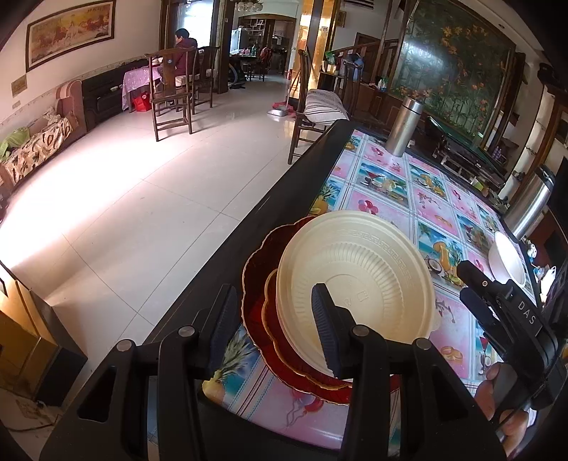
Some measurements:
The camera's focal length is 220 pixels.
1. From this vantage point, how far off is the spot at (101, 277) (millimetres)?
915 millimetres.
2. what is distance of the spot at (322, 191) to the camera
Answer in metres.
0.363 metres.
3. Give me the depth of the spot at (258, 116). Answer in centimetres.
260.2 centimetres.
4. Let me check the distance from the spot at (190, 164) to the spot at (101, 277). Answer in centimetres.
114.1 centimetres.
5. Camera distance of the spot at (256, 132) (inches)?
87.9 inches.
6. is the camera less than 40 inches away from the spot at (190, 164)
No.
